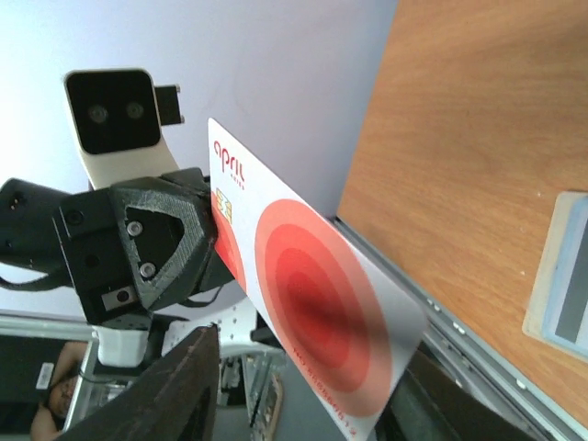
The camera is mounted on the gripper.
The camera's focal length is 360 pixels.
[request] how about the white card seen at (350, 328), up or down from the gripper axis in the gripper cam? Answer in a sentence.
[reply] Shift up, then it points at the white card seen at (350, 328).
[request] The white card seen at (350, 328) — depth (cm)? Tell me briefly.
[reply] About 7.7 cm from the camera.
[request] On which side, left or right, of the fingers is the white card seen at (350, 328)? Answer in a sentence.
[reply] That's right.
